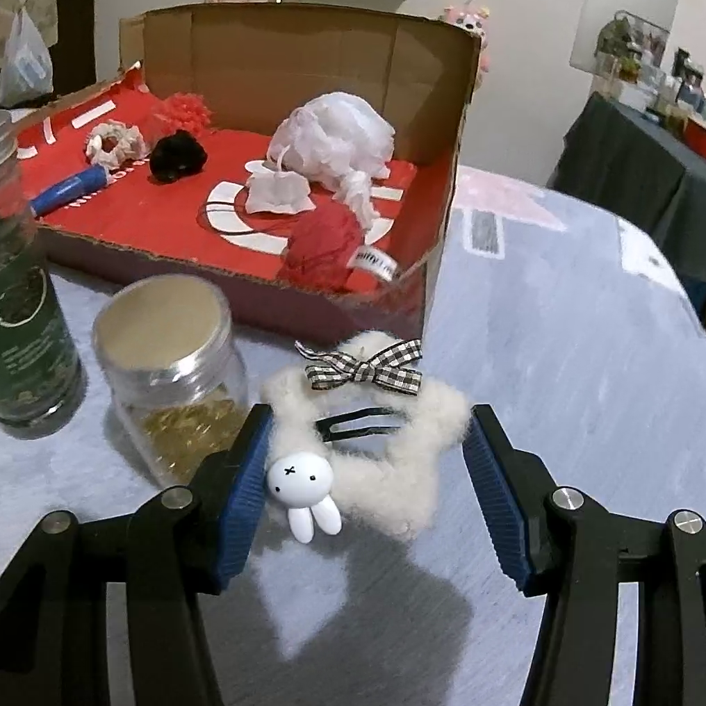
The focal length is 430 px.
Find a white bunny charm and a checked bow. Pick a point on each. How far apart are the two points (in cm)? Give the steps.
White bunny charm: pixel (302, 483), depth ≈ 9.5 cm
Checked bow: pixel (365, 368), depth ≈ 11.7 cm
Difference in the image plane ≈ 2.9 cm
Depth difference = 11.7 - 9.5 = 2.2 cm
Straight-line distance = √(difference in the image plane² + depth difference²) = √(2.9² + 2.2²) = 3.6 cm
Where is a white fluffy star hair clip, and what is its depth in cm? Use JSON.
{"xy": [408, 466], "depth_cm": 10.1}
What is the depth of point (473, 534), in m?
0.143
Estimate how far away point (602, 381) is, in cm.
21.2
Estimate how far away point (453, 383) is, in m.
0.199
